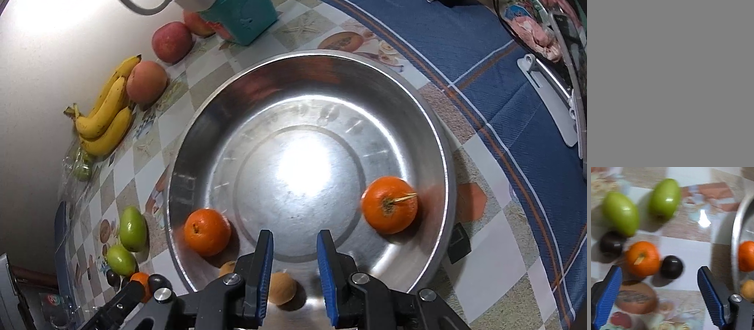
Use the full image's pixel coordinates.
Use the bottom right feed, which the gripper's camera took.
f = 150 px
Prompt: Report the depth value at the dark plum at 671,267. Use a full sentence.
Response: The distance between the camera and the dark plum at 671,267 comes out to 150 millimeters.

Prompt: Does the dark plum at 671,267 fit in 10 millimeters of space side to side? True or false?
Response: false

